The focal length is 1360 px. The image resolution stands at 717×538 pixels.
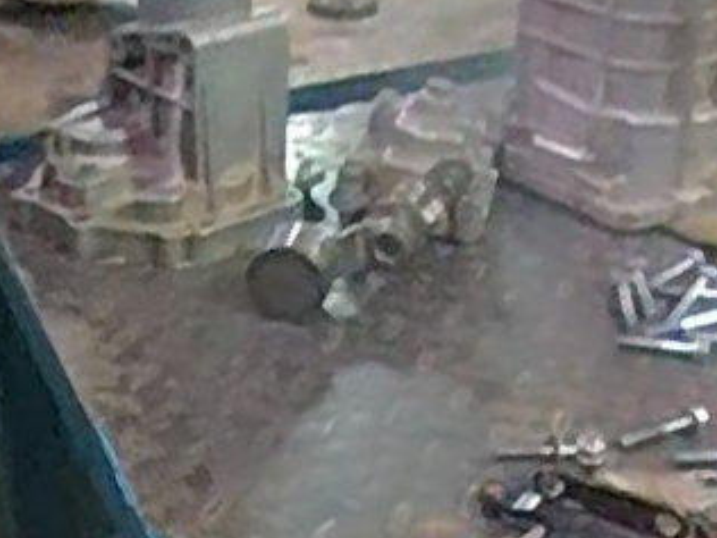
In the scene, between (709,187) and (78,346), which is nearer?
(78,346)

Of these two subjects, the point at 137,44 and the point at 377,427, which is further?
the point at 137,44

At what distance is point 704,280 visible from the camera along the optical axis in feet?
2.621

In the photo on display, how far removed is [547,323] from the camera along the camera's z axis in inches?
30.21

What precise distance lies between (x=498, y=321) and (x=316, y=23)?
45.0cm

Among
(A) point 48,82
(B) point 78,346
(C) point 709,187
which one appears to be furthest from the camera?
(A) point 48,82

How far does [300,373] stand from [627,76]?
0.888 feet

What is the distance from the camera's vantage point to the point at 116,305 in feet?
2.583

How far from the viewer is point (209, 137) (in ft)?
2.624

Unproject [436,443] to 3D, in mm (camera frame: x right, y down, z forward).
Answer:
(38, 86, 671)

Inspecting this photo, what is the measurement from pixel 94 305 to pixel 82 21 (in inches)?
16.06

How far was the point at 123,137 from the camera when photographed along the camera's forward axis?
82.1 cm

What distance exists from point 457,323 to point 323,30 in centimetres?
43.6

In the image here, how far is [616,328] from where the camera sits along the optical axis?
758 millimetres

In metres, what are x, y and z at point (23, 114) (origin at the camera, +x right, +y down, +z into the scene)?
(-0.253, -0.117, 1.011)

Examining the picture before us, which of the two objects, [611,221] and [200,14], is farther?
[611,221]

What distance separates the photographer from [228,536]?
621mm

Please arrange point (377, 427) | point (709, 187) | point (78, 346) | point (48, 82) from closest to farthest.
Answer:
point (377, 427) < point (78, 346) < point (709, 187) < point (48, 82)

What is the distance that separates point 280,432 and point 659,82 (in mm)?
317

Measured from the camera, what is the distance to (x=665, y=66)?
2.671 ft

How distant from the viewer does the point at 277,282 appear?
2.483ft

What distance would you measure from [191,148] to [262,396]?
17.5 centimetres

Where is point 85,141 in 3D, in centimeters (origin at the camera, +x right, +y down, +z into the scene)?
(-16.6, -7.8, 81.7)
